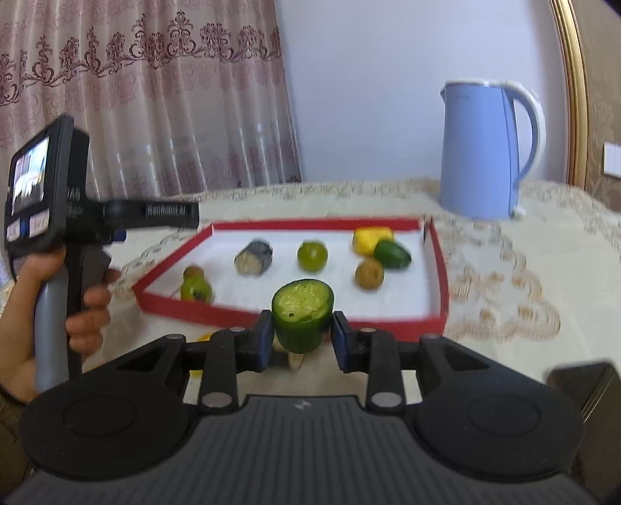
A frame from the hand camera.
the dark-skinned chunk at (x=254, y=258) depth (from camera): 31.6 cm
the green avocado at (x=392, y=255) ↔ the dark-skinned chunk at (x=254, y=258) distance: 14.8 cm
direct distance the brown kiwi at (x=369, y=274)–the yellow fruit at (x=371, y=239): 6.4 cm
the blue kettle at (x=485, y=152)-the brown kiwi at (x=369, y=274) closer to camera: the brown kiwi
